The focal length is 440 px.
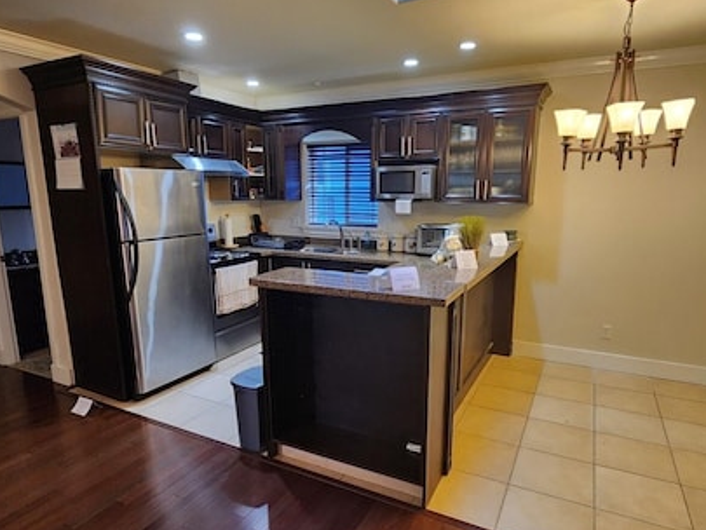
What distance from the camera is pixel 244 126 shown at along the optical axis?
15.0 ft

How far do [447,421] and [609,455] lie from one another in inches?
41.7

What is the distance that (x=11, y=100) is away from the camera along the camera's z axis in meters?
3.07

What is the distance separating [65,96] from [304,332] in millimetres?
2285

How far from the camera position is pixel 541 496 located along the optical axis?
2.24m

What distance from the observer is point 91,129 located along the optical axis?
2952 millimetres

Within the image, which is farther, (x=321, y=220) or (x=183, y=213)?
(x=321, y=220)

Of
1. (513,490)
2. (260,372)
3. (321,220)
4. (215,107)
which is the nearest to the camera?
(513,490)

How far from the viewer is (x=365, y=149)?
469 cm

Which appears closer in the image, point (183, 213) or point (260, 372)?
point (260, 372)

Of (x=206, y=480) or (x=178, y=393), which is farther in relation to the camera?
(x=178, y=393)

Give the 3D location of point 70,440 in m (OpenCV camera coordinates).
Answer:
(-1.80, 1.12, 2.80)

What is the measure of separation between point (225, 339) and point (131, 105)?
202 cm

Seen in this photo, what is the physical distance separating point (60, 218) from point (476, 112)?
3.38m

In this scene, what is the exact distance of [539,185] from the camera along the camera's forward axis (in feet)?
12.8

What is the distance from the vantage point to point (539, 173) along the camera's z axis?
3.88 meters

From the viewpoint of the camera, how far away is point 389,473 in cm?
228

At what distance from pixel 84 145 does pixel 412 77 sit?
2799 millimetres

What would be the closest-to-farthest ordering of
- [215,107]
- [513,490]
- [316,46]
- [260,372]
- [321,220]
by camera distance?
1. [513,490]
2. [260,372]
3. [316,46]
4. [215,107]
5. [321,220]

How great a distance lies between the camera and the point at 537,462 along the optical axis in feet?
8.25

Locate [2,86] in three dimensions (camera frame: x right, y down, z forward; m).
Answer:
(-2.34, -1.19, 3.01)

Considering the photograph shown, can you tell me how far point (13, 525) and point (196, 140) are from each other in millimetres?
2981

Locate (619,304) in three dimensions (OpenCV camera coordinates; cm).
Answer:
(227, 34, 376)
